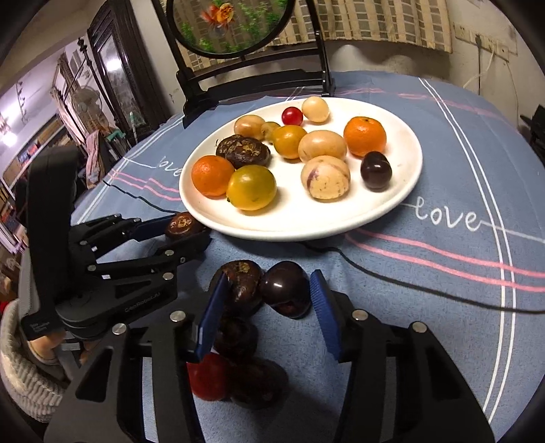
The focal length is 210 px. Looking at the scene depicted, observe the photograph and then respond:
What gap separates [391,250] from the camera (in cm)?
13.1

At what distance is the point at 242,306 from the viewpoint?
0.119 meters

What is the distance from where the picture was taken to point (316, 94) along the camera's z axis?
37.5cm

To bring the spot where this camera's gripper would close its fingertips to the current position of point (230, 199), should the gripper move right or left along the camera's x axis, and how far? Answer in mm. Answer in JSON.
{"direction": "left", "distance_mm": 33}

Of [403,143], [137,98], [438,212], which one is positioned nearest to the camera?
[438,212]

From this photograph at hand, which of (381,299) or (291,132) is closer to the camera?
(381,299)

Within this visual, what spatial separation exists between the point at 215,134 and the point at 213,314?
0.252 m

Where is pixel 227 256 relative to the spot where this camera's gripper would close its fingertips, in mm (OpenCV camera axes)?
(-36, -8, 40)

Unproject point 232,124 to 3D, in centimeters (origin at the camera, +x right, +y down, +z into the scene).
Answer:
(-5.5, -14.4, 27.9)

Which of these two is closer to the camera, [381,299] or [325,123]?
[381,299]

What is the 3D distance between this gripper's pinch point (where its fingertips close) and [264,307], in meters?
0.022

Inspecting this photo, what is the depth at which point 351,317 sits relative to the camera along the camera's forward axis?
2.77 inches

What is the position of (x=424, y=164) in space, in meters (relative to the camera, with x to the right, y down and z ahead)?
(0.161, -0.060, 0.167)

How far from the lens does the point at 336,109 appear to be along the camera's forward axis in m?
0.252

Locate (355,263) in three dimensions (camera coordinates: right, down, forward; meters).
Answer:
(0.058, 0.028, 0.133)

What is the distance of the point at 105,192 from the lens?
330mm

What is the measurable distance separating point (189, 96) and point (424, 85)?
56.4cm

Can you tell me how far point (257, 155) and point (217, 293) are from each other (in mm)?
157

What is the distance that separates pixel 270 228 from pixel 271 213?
0.016 m

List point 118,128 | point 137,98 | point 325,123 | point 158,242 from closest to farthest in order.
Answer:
point 158,242 < point 325,123 < point 137,98 < point 118,128

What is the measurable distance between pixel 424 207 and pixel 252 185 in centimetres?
14.5

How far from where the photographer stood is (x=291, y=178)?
20.2 centimetres

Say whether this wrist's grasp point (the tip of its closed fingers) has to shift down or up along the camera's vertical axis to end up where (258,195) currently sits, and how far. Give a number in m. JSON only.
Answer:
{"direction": "up", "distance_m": 0.058}

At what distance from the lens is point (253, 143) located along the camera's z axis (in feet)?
0.703

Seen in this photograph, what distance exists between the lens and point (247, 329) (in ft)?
0.372

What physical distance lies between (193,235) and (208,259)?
0.080ft

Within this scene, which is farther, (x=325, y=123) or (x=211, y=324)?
(x=325, y=123)
